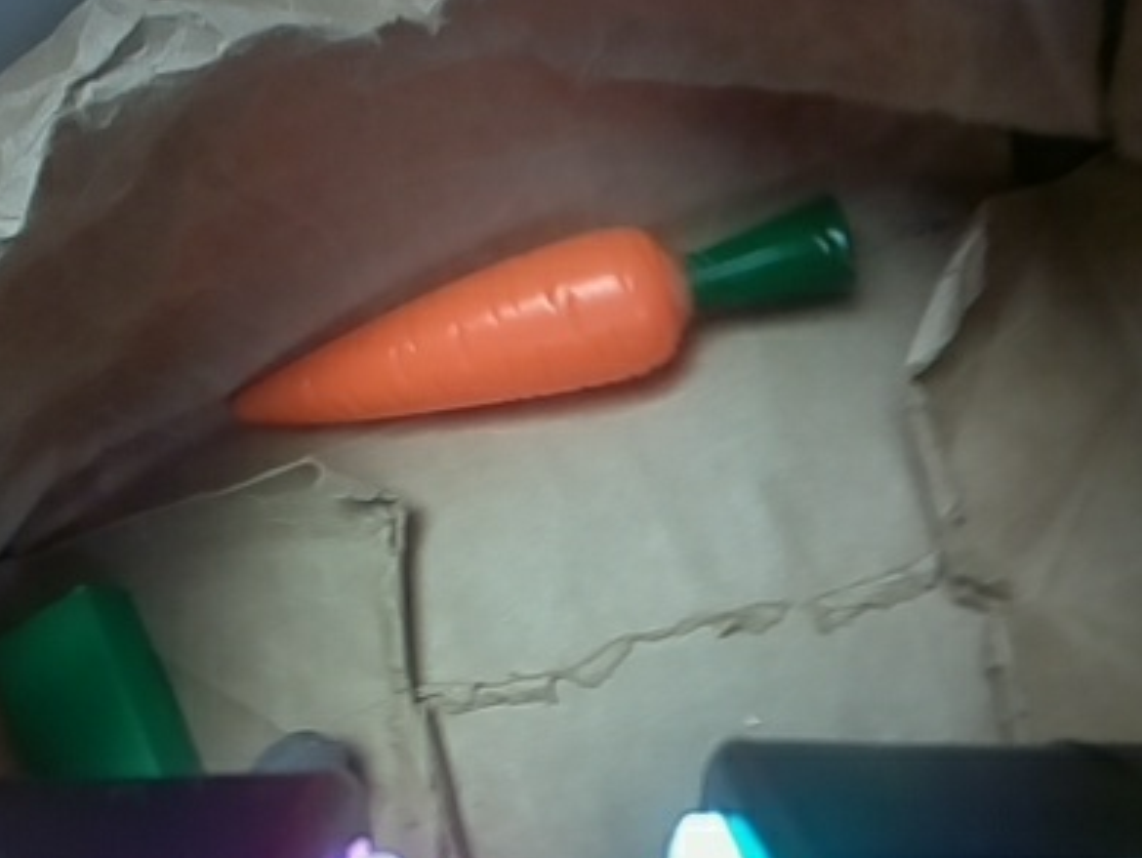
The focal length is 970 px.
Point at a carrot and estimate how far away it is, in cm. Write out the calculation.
Location: (546, 323)
Edge pixels: (268, 376), (853, 259)
Size in pixels = sqrt((853 - 268)^2 + (376 - 259)^2) = 597 px
True size: about 12.3 cm
Depth = focal length * true size / size in pixels = 970 * 12.3 / 597 = 20.0 cm
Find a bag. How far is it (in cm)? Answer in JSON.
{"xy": [139, 68], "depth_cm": 14.0}
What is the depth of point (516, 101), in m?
0.178
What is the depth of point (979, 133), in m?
0.190
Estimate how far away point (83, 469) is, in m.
0.212
